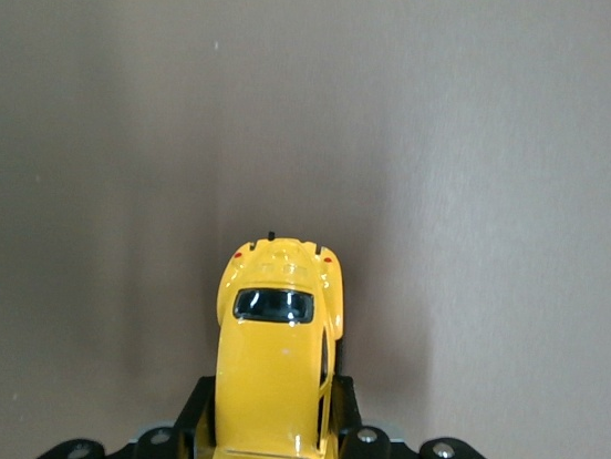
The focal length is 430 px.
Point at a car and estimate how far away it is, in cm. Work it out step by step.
Position in the image: (279, 298)
Edges: (217, 365), (334, 369)
Size in the image = sqrt((334 - 217)**2 + (369 - 365)**2) = 117 px
Actual size ~ 3.9 cm
Depth = focal length * actual size / size in the image = 430 * 3.9 / 117 = 14.3 cm
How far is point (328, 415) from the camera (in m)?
0.143
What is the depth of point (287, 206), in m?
0.167
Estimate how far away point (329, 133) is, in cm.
16.4
